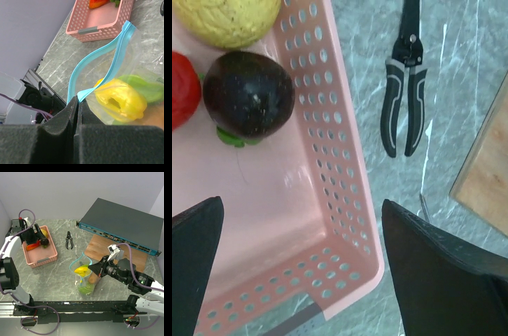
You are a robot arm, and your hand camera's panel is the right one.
Only counting the approach direction, the yellow fruit at x=224, y=17 is forward of the fingertip plane by 10.0 cm.
From the fingertips, the distance to the pink basket at x=326, y=140 comes to 10.9 cm.
The arm's lateral step to align the jaws with the yellow fruit at x=224, y=17 is 4.8 cm to the left.
Taken left-right from the claw, the dark purple fruit at x=247, y=94 is located 3.8 cm to the left.
Moving straight along its axis, the tool tip reaches the level of the dark purple fruit at x=247, y=94 after 8.2 cm.
